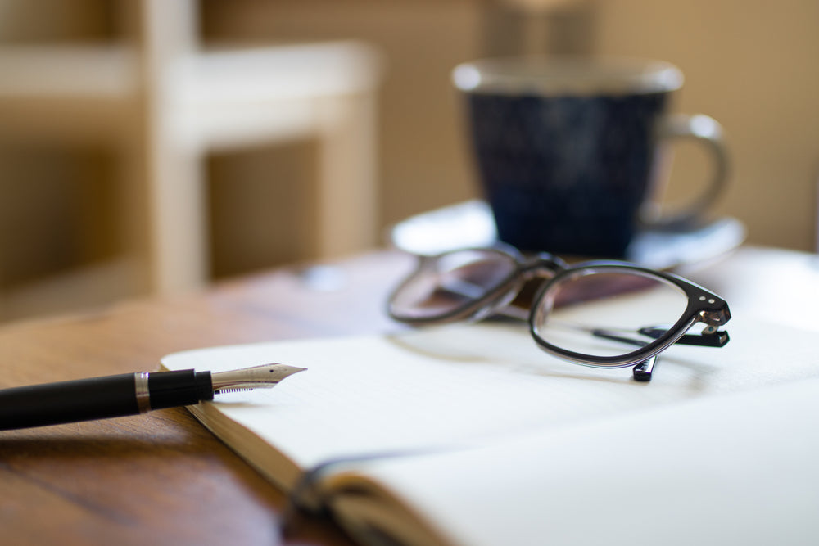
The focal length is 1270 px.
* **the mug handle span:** 5.1 cm
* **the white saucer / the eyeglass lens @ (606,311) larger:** the white saucer
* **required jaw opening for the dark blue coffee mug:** 10.8 cm
